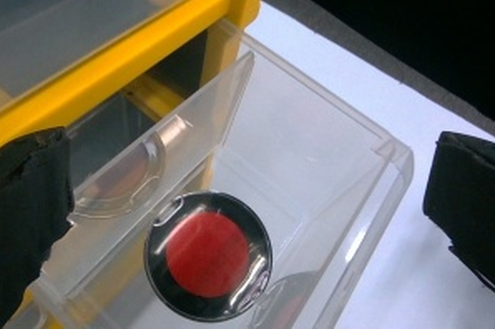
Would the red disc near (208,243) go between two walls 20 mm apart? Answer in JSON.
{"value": false}
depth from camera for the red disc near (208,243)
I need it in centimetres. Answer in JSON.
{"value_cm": 17}
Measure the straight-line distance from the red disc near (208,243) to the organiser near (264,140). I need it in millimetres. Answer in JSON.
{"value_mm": 61}
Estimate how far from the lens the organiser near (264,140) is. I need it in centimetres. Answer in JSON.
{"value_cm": 19}
